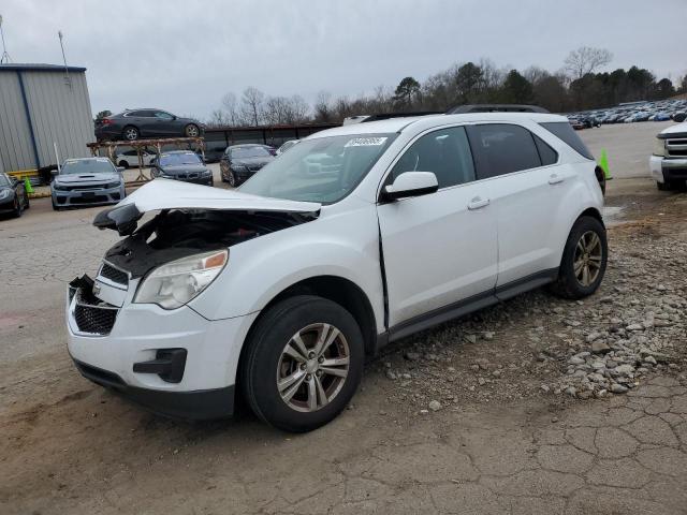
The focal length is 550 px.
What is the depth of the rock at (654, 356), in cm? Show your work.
Endpoints: (639, 353), (668, 360)
Physical span: about 20.6 cm
Span in pixels = sqrt((668 - 639)^2 + (360 - 353)^2) = 30 px
Distance from the camera = focal length * physical span / span in pixels = 550 * 20.6 / 30 = 377.7 cm
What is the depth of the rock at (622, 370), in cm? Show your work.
Endpoints: (613, 371), (634, 368)
Physical span: about 14.0 cm
Span in pixels = sqrt((634 - 613)^2 + (371 - 368)^2) = 21 px
Distance from the camera = focal length * physical span / span in pixels = 550 * 14.0 / 21 = 366.7 cm
